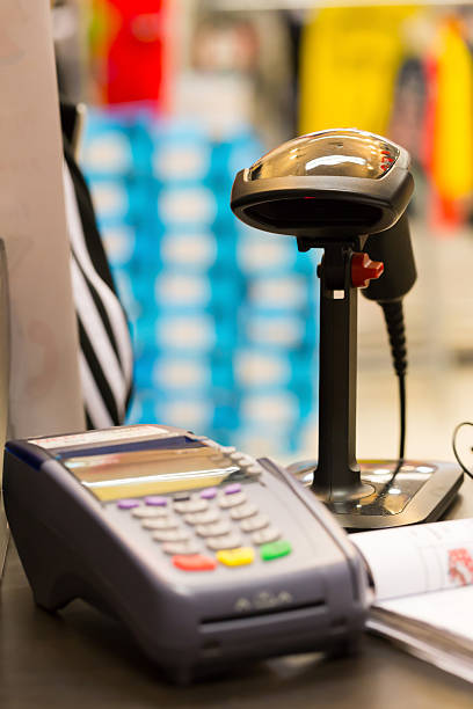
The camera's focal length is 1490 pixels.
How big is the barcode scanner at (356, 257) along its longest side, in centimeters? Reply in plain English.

Around 19.8 centimeters, longest side.

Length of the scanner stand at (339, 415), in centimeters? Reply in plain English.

It's about 15.0 centimeters long.

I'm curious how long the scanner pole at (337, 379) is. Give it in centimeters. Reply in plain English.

I'd guess 12.9 centimeters.

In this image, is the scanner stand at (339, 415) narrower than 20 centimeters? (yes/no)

Yes

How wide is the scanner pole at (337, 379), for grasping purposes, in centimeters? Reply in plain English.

About 1.8 centimeters, judging by the image.

